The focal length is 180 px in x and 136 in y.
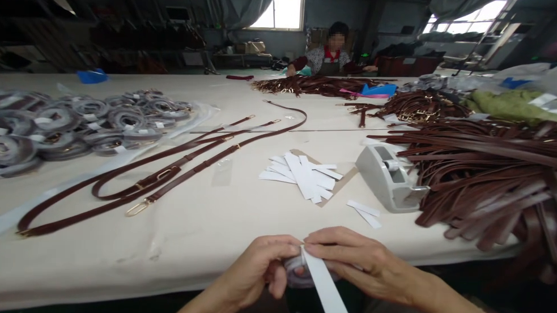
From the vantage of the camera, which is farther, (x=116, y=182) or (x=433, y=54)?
(x=433, y=54)

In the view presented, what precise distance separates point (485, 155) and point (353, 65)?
5.761 ft

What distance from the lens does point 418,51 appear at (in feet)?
10.55

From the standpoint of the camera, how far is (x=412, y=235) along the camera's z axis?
359mm

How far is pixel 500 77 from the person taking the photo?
150.9 centimetres

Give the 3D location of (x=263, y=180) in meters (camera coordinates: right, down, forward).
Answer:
(-0.038, 0.084, 0.495)

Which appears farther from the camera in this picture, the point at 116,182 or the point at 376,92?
the point at 376,92

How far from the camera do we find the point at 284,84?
3.979ft

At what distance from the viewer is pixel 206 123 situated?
0.77 m

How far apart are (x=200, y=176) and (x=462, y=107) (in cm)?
115.9

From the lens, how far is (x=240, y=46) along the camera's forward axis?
190.34 inches

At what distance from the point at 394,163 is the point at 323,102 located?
75.1 cm

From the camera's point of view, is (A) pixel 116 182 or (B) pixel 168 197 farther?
(A) pixel 116 182

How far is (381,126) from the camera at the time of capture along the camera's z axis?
765 mm

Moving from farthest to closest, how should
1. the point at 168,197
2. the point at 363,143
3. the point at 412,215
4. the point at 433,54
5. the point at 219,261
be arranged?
the point at 433,54 > the point at 363,143 > the point at 168,197 > the point at 412,215 > the point at 219,261

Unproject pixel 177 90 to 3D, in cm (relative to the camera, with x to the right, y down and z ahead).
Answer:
(-59.9, -52.7, 111.5)

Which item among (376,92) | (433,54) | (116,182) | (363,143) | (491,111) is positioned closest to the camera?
(116,182)

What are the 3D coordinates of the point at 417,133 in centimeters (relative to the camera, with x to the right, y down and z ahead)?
(51.0, -11.0, 62.4)

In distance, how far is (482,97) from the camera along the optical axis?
85.5cm

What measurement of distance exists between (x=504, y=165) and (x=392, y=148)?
10.99 inches

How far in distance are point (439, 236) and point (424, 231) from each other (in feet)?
0.10

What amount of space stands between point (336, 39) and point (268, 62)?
4461 millimetres

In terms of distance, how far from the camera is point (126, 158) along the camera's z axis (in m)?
0.57
